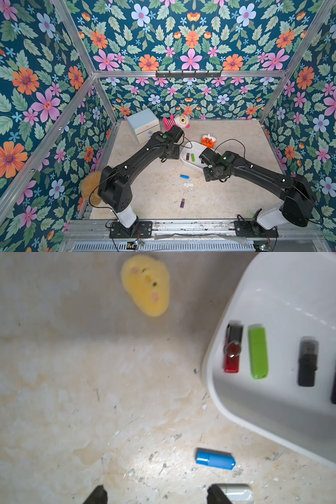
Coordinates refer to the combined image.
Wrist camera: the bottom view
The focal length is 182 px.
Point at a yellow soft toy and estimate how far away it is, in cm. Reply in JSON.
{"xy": [146, 285], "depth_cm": 19.6}
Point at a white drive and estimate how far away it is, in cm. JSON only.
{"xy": [240, 491], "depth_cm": 25.1}
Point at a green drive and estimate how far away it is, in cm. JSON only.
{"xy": [258, 352], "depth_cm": 22.4}
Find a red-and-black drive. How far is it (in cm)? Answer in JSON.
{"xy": [232, 350], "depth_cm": 22.4}
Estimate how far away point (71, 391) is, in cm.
23.6
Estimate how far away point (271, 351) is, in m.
0.235
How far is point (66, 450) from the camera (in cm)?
24.4
